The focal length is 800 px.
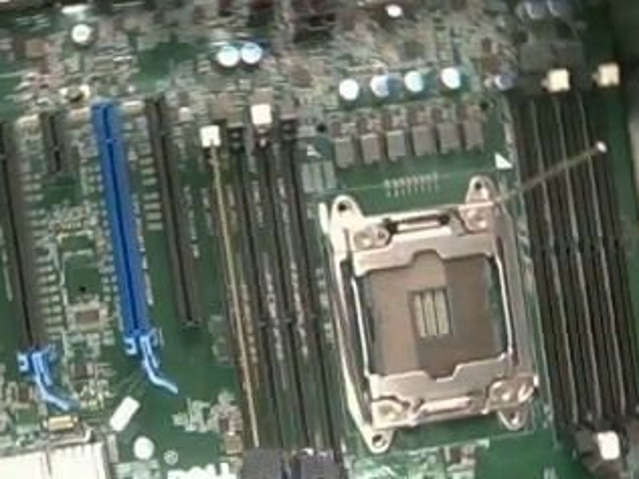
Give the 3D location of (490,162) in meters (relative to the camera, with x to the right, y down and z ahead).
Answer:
(0.068, -0.031, 0.329)

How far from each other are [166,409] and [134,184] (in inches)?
3.53

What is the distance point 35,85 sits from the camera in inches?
11.91

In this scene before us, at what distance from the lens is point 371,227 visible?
0.318 metres

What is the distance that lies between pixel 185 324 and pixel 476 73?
154 mm

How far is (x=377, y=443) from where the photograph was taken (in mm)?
325

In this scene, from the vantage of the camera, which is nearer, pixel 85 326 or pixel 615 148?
pixel 85 326

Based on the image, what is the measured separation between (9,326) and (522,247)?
20.8 cm

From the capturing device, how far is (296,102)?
317 mm

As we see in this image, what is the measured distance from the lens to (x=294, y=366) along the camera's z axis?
1.031 feet

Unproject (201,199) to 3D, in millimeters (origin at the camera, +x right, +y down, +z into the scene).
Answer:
(-47, -16, 312)

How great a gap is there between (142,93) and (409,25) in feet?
0.362

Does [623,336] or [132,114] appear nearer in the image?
[132,114]

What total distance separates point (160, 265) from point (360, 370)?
9.0 centimetres

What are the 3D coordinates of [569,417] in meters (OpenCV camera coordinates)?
(0.099, 0.071, 0.332)

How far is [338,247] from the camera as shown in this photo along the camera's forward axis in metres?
0.319

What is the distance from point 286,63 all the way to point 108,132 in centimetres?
7.6

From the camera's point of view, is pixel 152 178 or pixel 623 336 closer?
pixel 152 178

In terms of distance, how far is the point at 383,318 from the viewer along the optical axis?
321 millimetres

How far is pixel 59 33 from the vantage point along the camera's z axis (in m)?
0.303

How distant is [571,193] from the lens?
33.3cm
